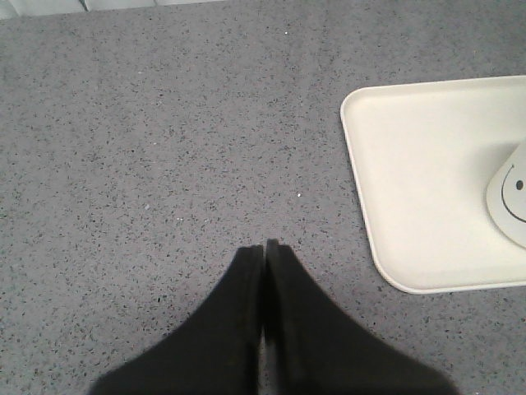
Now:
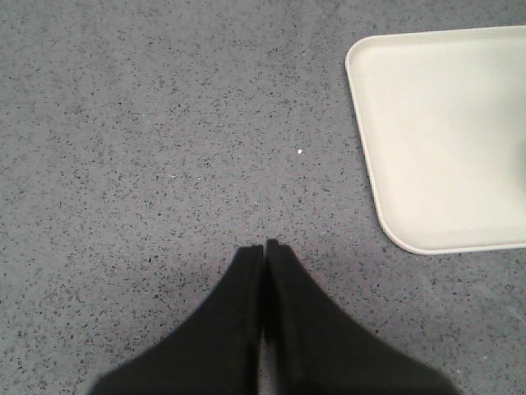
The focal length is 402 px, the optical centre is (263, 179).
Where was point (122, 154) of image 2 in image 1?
[134, 198]
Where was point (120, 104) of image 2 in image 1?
[133, 151]
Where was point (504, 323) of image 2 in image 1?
[494, 360]
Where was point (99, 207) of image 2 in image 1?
[112, 249]
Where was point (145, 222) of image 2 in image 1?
[154, 263]
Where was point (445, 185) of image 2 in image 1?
[436, 226]
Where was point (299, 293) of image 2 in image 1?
on the gripper
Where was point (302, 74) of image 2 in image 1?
[301, 122]
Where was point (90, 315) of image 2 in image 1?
[103, 353]
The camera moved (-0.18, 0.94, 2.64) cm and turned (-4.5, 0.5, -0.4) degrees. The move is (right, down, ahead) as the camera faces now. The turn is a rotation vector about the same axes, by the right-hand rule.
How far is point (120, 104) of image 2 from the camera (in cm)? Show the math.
Match in image 1: (133, 151)
Lens distortion: small
Corrected for the turn = (133, 151) rotated by (4.5, -0.5, 0.4) degrees = (128, 118)
Disparity in y = 118 - 104 = 14 px
Pixels from centre = 118 - 179 = -61 px
Depth = (focal length · move down - pixels from centre · move ahead) / disparity = (402 · 0.94 - (-61) · 2.64) / 14 = (377.88 - (-161.04)) / 14 = 538.92 / 14 = 38.5 cm
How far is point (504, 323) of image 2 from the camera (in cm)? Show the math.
Match in image 1: (494, 360)
Lens distortion: small
Corrected for the turn = (494, 360) rotated by (4.5, -0.5, 0.4) degrees = (481, 324)
Disparity in x = 481 - 504 = -23 px
Pixels from centre = 481 - 263 = 218 px
Depth = (focal length · move right - pixels from centre · move ahead) / disparity = (402 · (-0.18) - 218 · 2.64) / (-23) = (-72.36 - 575.52) / (-23) = -647.88 / (-23) = 28.2 cm
